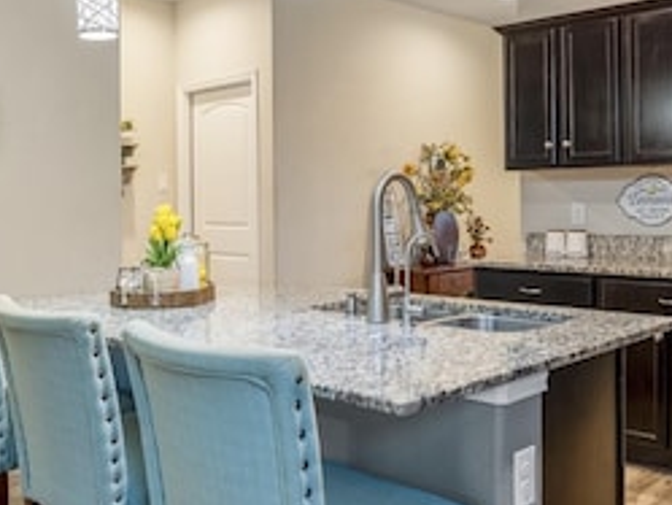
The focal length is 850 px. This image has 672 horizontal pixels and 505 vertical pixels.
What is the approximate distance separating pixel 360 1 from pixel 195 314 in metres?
4.09

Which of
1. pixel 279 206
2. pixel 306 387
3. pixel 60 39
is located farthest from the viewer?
pixel 279 206

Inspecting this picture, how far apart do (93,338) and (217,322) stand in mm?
576

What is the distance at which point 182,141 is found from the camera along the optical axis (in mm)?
6114

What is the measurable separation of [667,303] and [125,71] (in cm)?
388

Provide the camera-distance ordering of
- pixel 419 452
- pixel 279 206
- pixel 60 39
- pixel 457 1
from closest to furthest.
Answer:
1. pixel 419 452
2. pixel 60 39
3. pixel 279 206
4. pixel 457 1

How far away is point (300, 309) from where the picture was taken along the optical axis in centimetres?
264

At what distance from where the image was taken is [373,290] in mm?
2335

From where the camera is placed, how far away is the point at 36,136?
4.26 metres

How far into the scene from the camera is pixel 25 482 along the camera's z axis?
218cm

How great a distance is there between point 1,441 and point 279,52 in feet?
12.0

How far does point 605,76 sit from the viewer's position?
168 inches

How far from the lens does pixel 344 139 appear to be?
5.98 m

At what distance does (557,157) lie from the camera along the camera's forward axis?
4.48 m

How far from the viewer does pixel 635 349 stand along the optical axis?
12.8ft

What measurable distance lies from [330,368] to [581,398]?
76 centimetres

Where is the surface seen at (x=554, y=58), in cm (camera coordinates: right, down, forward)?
(113, -102, 445)

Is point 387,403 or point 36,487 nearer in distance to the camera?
point 387,403

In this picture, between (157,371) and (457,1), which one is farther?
(457,1)

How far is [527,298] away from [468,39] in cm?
358

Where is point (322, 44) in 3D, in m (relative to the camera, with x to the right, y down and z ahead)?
(-0.10, -1.43, 5.77)

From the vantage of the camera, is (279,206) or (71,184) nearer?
(71,184)

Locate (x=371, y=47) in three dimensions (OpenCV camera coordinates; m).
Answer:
(0.25, -1.50, 6.17)
